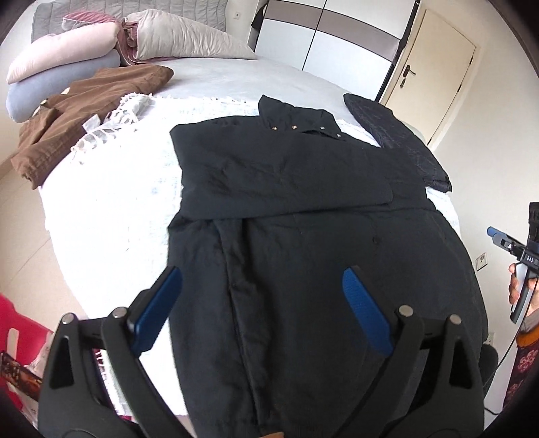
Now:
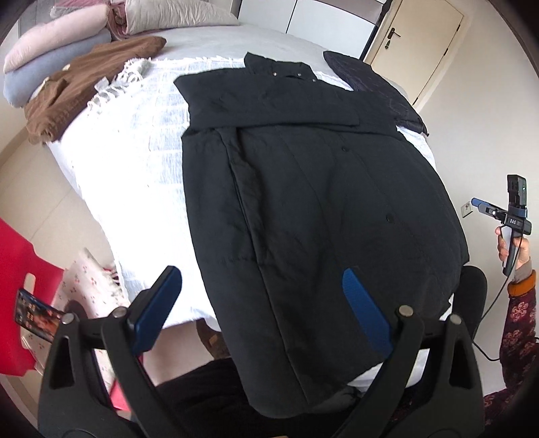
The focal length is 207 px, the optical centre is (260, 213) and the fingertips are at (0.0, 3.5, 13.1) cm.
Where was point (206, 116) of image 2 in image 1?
[201, 199]
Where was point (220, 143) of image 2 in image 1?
[217, 249]
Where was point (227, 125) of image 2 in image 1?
[230, 217]
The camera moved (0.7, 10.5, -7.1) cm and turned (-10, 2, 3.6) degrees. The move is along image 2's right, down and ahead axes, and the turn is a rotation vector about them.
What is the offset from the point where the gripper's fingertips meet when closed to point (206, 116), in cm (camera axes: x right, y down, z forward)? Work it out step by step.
In image 1: (201, 199)
Lens distortion: too large to triangulate
Depth by eye ≈ 29.9 cm
Right of the camera ≈ -8.7 cm
Down from the camera ≈ -15.6 cm
From the fingertips = (right, down, depth) - fingertips = (-8.7, -15.6, 29.9) - (0.0, 3.5, 13.1) = (-8.7, -19.1, 16.8) cm
Between the fingers? no
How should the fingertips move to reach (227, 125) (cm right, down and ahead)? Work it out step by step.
In image 1: (230, 217)
Lens distortion: too large to triangulate
Depth by eye ≈ 30.9 cm
Right of the camera ≈ -5.3 cm
Down from the camera ≈ -14.1 cm
From the fingertips = (right, down, depth) - fingertips = (-5.3, -14.1, 30.9) - (0.0, 3.5, 13.1) = (-5.3, -17.6, 17.8) cm
Between the fingers? no
